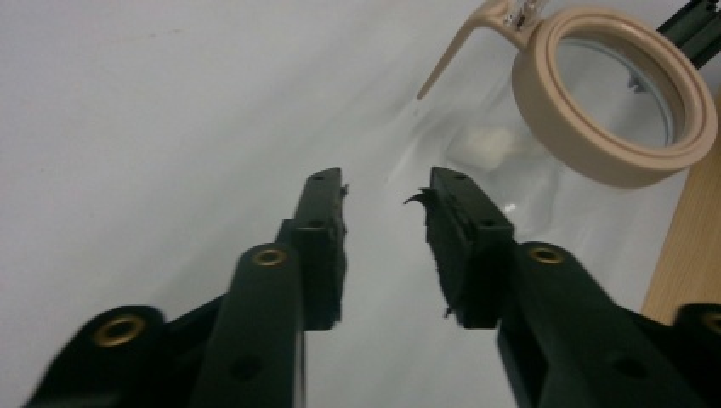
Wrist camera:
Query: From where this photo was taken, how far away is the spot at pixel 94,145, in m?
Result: 0.188 m.
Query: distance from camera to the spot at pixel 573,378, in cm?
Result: 5.0 cm.
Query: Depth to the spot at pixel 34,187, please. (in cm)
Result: 17.4 cm.
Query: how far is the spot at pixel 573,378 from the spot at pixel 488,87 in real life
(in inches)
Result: 9.6 in.
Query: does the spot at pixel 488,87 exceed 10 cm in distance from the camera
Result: Yes.
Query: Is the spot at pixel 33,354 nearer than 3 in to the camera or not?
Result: No.
